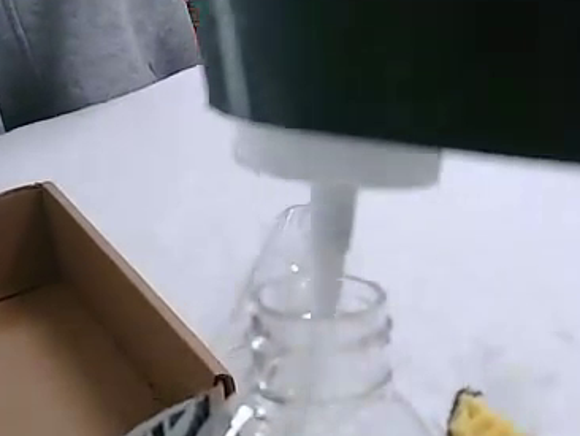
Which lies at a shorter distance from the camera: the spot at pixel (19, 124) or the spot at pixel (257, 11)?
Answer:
It's the spot at pixel (257, 11).
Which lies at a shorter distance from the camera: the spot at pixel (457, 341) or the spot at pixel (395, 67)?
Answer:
It's the spot at pixel (395, 67).
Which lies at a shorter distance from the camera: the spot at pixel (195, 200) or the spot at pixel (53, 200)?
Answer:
It's the spot at pixel (53, 200).
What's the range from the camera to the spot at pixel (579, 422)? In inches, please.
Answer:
10.0 inches.
